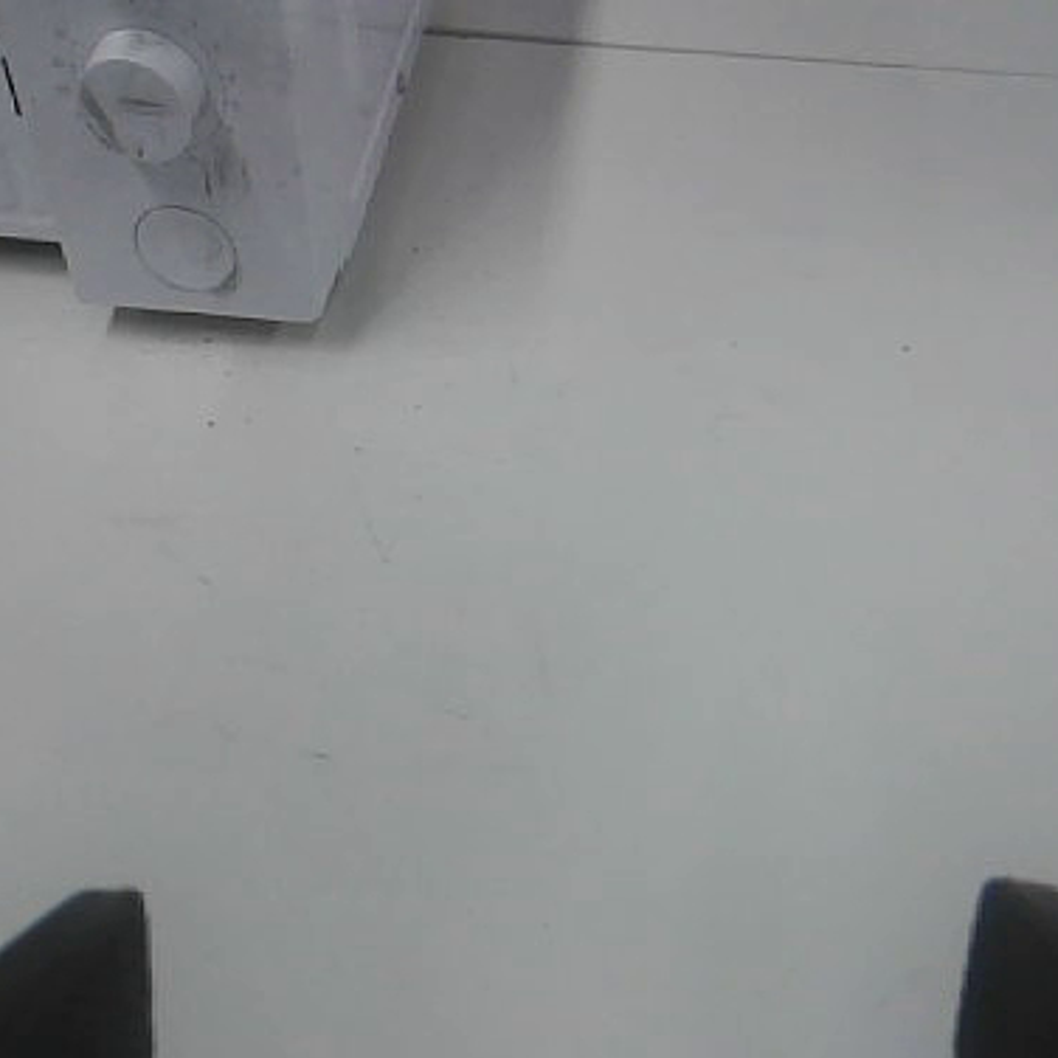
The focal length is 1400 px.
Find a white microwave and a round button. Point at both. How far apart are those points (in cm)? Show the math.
White microwave: at (291, 170), depth ≈ 47.3 cm
Round button: at (184, 251), depth ≈ 50.3 cm
Gap across the image ≈ 4.8 cm
Depth gap = 50.3 - 47.3 = 3.0 cm
Total distance = √(gap across the image² + depth gap²) = √(4.8² + 3.0²) = 5.7 cm
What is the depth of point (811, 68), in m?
0.68
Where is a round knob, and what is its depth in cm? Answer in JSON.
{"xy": [142, 94], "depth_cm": 43.8}
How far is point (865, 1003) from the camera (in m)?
0.38
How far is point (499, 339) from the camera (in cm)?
54.8
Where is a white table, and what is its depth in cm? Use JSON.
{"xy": [727, 564], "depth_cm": 47.6}
